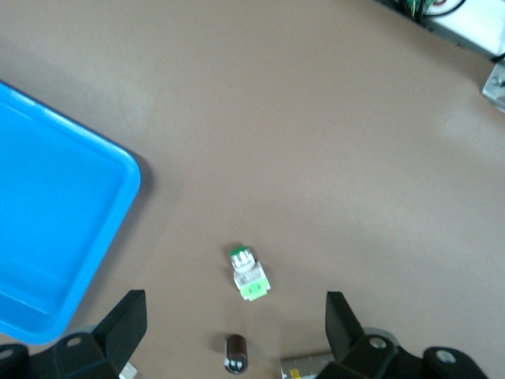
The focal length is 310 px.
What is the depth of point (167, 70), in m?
0.371
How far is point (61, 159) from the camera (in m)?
0.373
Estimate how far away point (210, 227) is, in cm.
39.6
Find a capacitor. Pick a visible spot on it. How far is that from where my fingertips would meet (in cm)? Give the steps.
Where the fingertips would meet: pixel (235, 308), depth: about 16.4 cm
Capacitor: pixel (235, 347), depth: about 39.0 cm
Ahead = object depth - fingertip depth = 39.0 - 16.4 = 22.6 cm
Right of the fingertips: about -1.5 cm
Down from the fingertips: about 13.5 cm
Total distance = sqrt(ahead^2 + right^2 + down^2) = sqrt(22.6^2 + (-1.5)^2 + 13.5^2) = 26.4 cm
